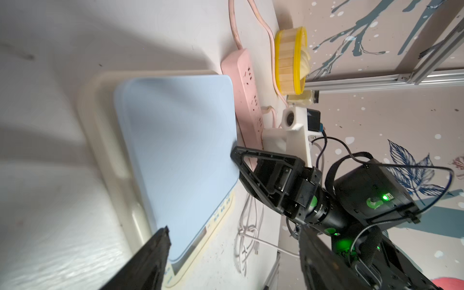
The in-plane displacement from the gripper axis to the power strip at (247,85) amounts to 1 inch right and 2 inches up.
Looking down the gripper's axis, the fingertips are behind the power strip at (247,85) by 7 inches.
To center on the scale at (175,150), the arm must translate left.
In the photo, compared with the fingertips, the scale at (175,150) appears higher.
